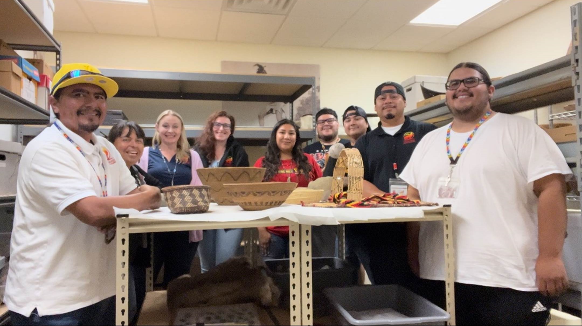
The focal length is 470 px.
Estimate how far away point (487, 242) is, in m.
1.830
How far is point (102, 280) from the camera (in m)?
1.828
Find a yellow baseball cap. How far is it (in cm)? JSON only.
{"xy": [83, 78], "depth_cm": 190.6}
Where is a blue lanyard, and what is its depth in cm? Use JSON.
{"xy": [84, 155], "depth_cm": 187.6}
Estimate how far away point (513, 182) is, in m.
1.887
